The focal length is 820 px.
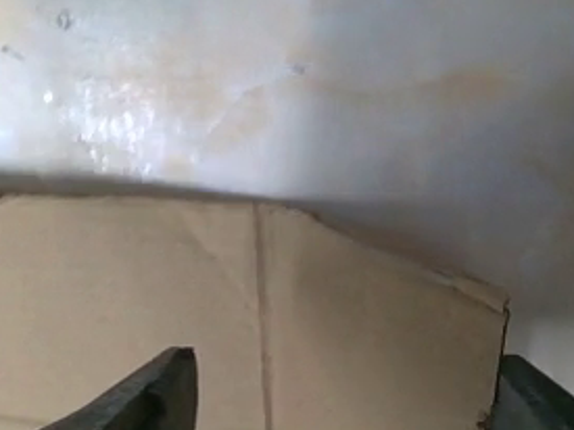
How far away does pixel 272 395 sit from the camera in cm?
17.9

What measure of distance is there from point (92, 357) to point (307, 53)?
8.8cm

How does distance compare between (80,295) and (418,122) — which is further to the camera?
(80,295)

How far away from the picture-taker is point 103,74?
0.169 m

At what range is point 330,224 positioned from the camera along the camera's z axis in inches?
6.42

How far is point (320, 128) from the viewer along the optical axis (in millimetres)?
158

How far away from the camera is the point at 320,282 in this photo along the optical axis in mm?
166

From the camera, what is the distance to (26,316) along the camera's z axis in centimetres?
19.4

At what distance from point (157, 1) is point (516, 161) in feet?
0.243

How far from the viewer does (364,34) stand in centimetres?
14.9

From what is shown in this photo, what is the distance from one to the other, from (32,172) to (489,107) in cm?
9.9

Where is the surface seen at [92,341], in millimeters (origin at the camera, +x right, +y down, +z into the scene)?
(-44, 29, 190)

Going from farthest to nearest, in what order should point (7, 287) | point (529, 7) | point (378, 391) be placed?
point (7, 287) → point (378, 391) → point (529, 7)

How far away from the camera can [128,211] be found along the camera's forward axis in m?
0.177

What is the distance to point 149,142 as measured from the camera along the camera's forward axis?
0.171m

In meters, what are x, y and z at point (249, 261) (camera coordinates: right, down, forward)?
(-0.008, 0.010, 0.171)

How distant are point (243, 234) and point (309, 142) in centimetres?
2.5

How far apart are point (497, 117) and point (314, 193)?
0.127ft

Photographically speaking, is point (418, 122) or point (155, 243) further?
point (155, 243)

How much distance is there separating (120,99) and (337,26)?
4.8 cm

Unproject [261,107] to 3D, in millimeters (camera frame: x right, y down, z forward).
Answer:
(-5, -21, 160)

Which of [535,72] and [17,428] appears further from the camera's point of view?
[17,428]

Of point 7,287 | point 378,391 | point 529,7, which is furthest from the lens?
point 7,287
